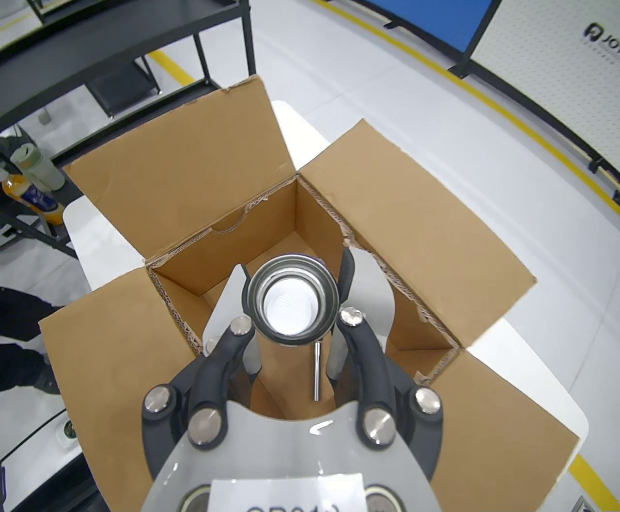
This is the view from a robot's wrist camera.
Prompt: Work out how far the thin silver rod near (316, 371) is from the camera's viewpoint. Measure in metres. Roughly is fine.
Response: 0.37

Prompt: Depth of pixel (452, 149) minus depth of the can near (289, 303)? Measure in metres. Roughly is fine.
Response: 1.35

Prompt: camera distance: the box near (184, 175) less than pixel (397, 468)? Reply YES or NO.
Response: NO

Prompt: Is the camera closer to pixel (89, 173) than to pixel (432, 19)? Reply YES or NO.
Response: YES

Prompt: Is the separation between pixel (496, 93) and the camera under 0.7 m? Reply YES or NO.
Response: NO

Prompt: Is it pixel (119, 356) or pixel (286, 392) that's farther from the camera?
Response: pixel (286, 392)

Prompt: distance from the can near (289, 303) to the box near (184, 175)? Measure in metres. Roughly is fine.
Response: 0.24

